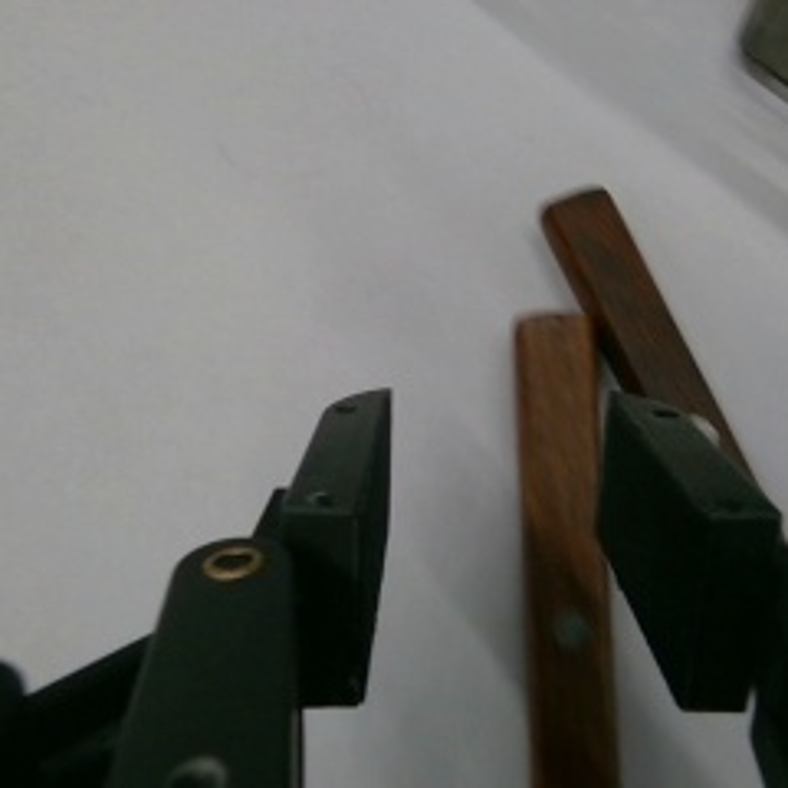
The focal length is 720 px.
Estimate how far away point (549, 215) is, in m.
0.158
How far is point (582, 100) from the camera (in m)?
0.179
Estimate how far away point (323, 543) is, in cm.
7.1
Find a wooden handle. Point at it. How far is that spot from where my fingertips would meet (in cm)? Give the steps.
Where the fingertips would meet: pixel (482, 435), depth ≈ 11.2 cm
Wooden handle: pixel (582, 224), depth ≈ 15.5 cm
Ahead = object depth - fingertip depth = 15.5 - 11.2 = 4.3 cm
Right of the fingertips ≈ 2.5 cm
Down from the fingertips ≈ -4.3 cm
Distance = √(ahead² + right² + down²) = √(4.3² + 2.5² + (-4.3)²) = 6.6 cm
